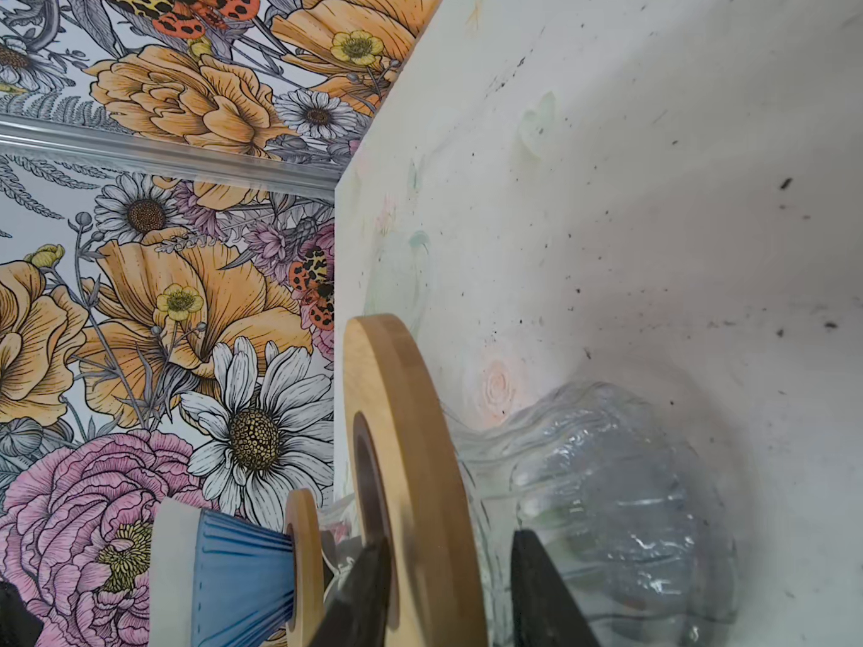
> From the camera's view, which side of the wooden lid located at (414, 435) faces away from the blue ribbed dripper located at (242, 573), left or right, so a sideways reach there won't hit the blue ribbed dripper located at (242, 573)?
Right
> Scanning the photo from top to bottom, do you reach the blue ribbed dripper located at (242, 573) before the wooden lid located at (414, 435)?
No
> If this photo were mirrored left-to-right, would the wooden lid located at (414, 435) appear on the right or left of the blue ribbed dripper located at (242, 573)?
Left
